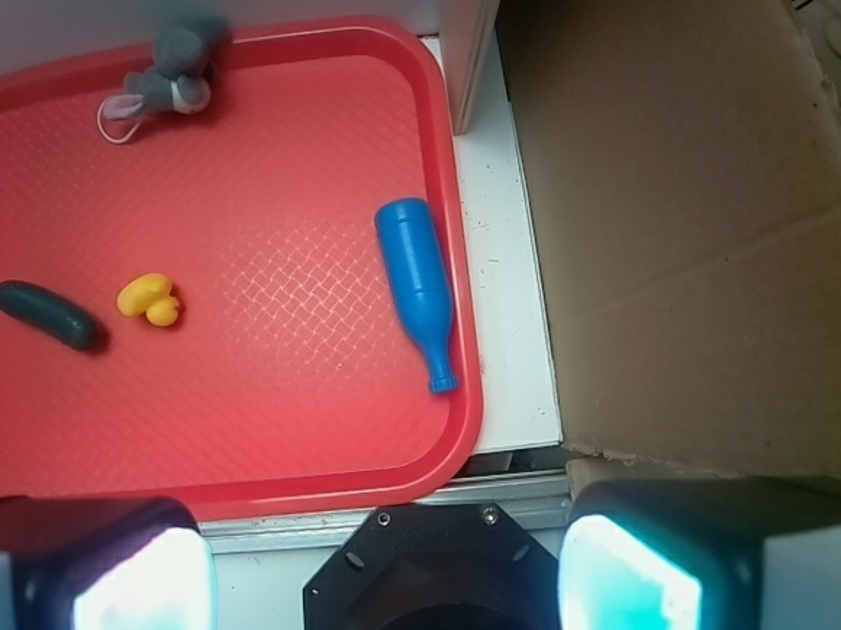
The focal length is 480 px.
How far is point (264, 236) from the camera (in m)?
0.304
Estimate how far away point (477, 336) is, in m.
0.300
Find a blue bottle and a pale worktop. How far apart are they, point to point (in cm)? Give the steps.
Blue bottle: pixel (416, 283), depth ≈ 27.3 cm
Pale worktop: pixel (511, 364), depth ≈ 29.9 cm
Gap in the image plane ≈ 7.7 cm
Depth gap = 29.9 − 27.3 = 2.6 cm
Straight-line distance = √(gap in the image plane² + depth gap²) = √(7.7² + 2.6²) = 8.1 cm
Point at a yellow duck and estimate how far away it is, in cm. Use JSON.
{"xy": [150, 300], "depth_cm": 28.8}
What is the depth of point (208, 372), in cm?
29.9
